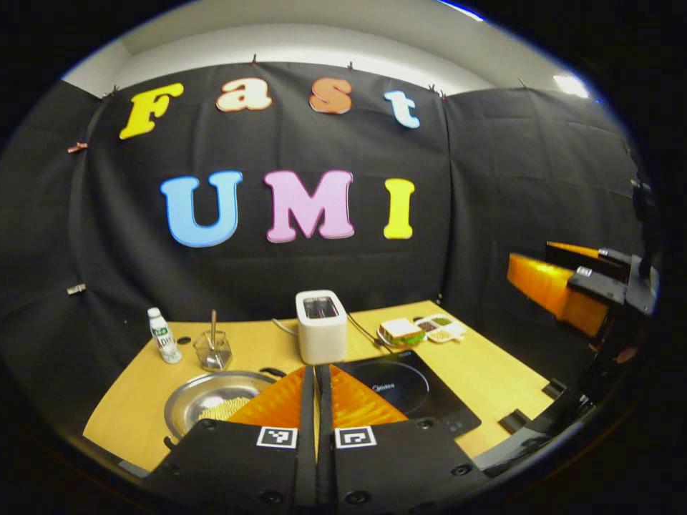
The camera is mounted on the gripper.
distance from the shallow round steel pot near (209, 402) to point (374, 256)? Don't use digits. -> ninety-one centimetres
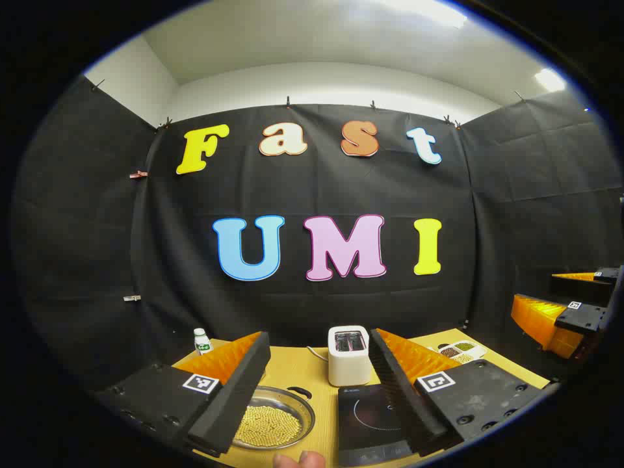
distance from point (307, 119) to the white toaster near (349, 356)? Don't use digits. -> one hundred twenty-three centimetres
